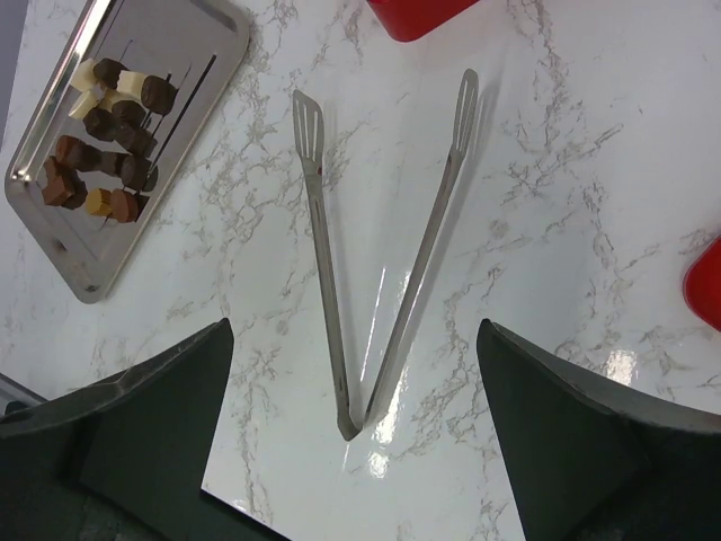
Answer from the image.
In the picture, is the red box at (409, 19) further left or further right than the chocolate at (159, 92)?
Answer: right
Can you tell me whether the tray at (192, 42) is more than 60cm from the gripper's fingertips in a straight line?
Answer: nope
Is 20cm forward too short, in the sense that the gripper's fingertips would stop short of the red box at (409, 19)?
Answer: yep
